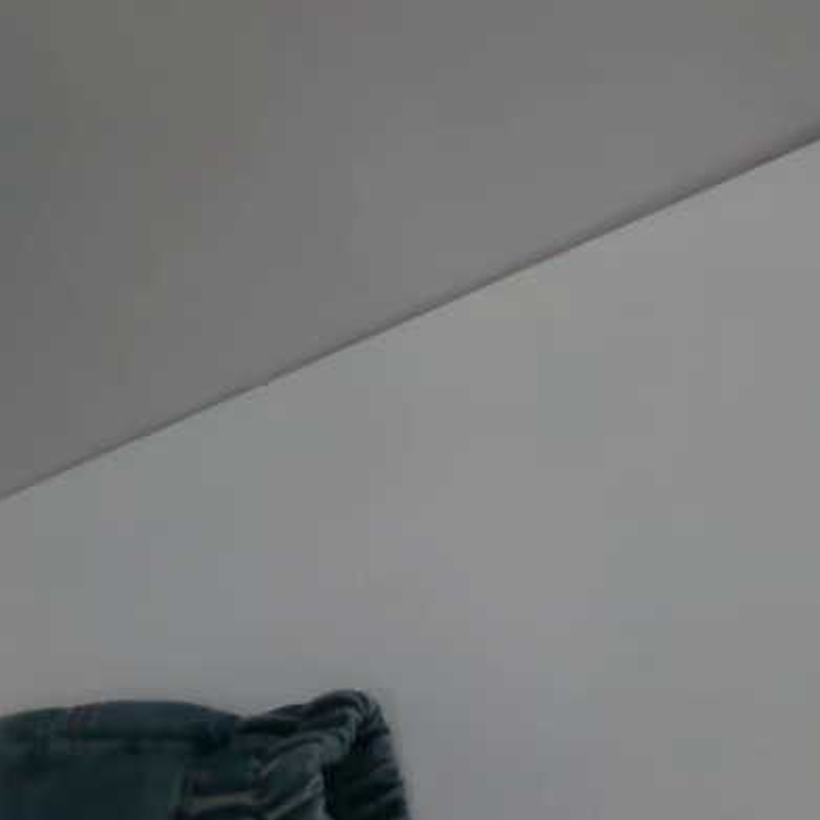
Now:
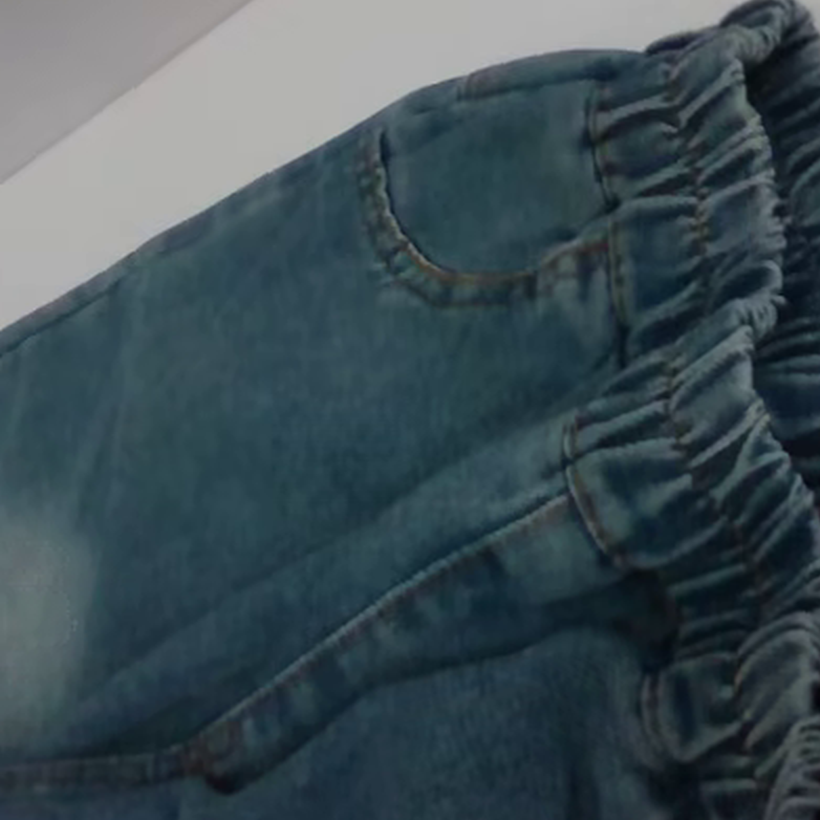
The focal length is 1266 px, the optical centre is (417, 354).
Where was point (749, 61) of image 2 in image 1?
[328, 768]
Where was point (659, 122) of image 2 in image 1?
[248, 818]
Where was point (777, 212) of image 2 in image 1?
out of view
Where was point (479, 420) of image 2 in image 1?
out of view
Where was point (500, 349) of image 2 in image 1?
out of view
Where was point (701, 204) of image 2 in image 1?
out of view
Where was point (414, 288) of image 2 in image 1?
out of view
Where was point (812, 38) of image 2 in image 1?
[381, 732]
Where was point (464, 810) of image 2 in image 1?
out of view
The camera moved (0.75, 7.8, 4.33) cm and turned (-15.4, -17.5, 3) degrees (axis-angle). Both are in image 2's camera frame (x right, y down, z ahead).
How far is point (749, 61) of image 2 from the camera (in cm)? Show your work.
Same point in image 1: (328, 768)
Lens distortion: small
With the camera's turn undone = (328, 768) rotated by (15.4, 17.5, -3) degrees = (730, 412)
Shift in y = 412 - 61 = 351 px
Pixels from centre = 412 - 354 = 58 px
Depth = (focal length * move down - pixels from centre * move ahead) / shift = (1266 * 7.8 - 58 * 4.33) / 351 = (9874.8 - 251.14) / 351 = 9623.66 / 351 = 27.4 cm
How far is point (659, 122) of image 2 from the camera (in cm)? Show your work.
Same point in image 1: (248, 818)
Lens distortion: small
With the camera's turn undone = (248, 818) rotated by (15.4, 17.5, -3) degrees = (653, 457)
Shift in y = 457 - 122 = 335 px
Pixels from centre = 457 - 354 = 103 px
Depth = (focal length * move down - pixels from centre * move ahead) / shift = (1266 * 7.8 - 103 * 4.33) / 335 = (9874.8 - 445.99) / 335 = 9428.81 / 335 = 28.1 cm
